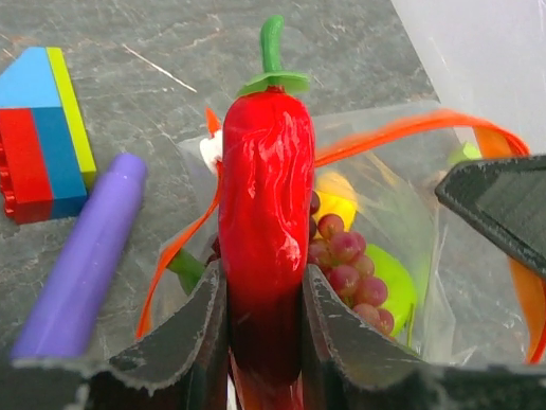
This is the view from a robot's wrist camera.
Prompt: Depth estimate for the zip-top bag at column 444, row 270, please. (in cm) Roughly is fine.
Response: ~45 centimeters.

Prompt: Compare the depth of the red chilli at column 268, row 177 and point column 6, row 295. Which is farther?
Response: Point column 6, row 295.

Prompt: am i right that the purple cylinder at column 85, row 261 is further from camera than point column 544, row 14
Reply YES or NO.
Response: NO.

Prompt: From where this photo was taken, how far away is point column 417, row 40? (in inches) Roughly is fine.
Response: ~25 inches.

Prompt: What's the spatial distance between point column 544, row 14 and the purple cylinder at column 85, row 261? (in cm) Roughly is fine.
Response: ~55 centimeters.

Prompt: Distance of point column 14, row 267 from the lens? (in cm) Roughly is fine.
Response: ~27 centimeters.

